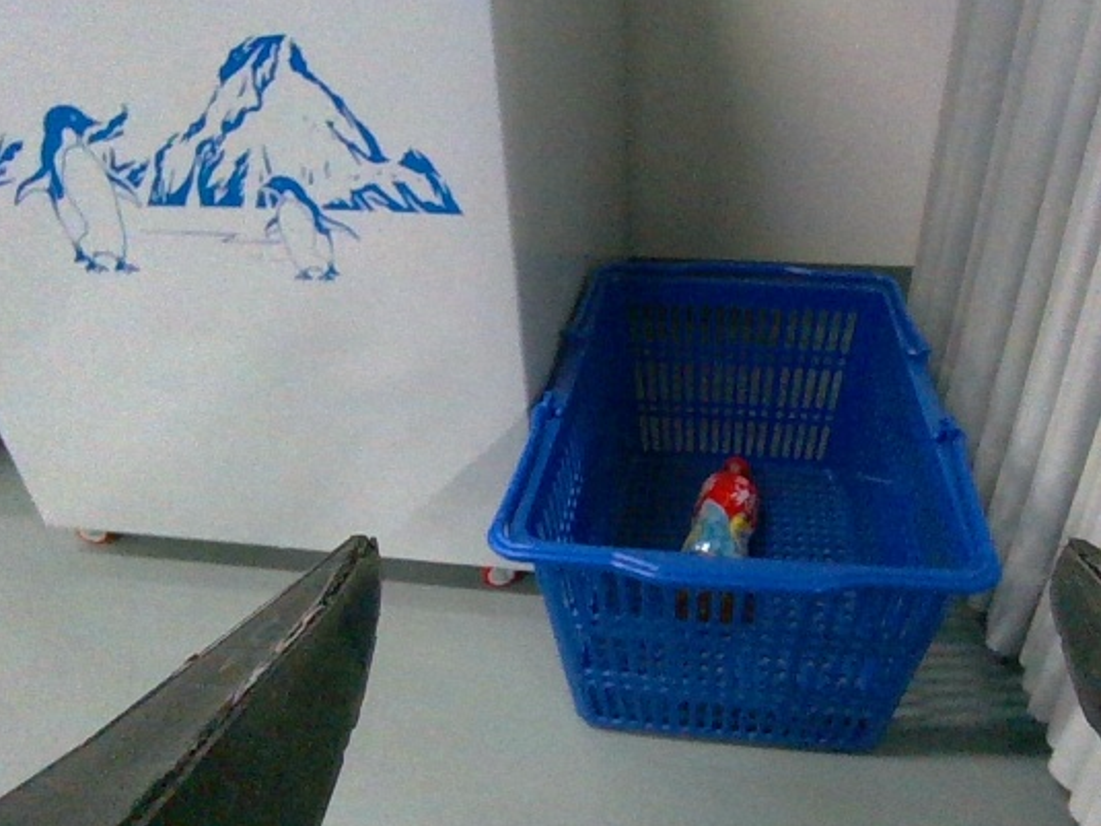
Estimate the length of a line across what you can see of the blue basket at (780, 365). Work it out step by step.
Actual size ≈ 33.4 cm
Edges: (511, 484), (983, 521)
Size in pixels = √((983 - 511)² + (521 - 484)²) = 473 px
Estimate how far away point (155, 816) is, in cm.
6.2
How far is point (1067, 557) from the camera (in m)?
0.10
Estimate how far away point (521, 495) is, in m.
0.61
